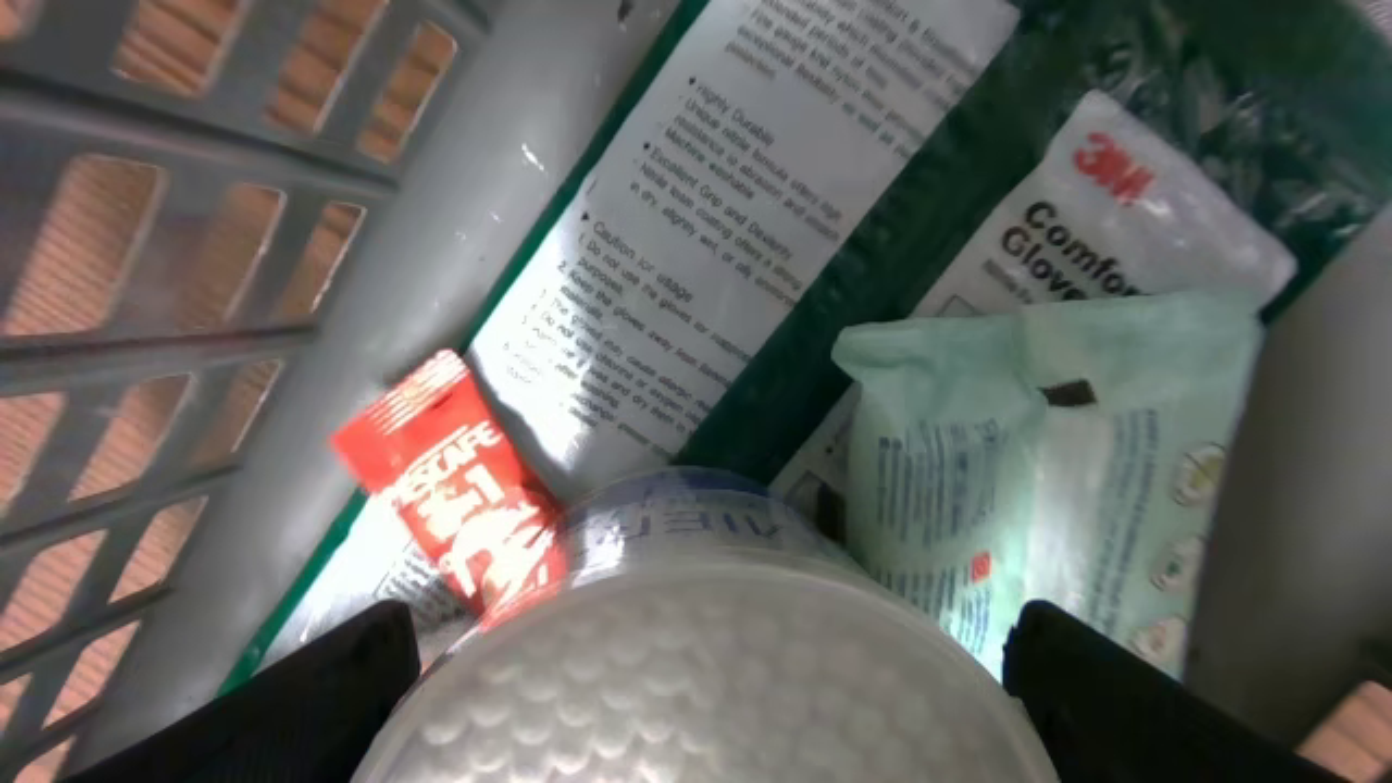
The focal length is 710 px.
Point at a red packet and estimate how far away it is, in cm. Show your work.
Position in the image: (446, 490)
Edges: (408, 534), (516, 453)
Apparent size = √((516 - 408)² + (534 - 453)²) = 135 px
Real size ≈ 2.9 cm
Depth = focal length · real size / apparent size = 710 · 2.9 / 135 = 15.3 cm
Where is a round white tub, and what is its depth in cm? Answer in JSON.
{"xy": [697, 620], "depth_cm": 7.3}
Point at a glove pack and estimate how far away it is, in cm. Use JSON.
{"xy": [1110, 240], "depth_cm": 14.1}
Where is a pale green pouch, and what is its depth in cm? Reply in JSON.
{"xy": [1023, 479], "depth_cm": 13.0}
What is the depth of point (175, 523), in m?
0.15
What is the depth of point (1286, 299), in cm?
15.0
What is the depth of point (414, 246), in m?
0.15
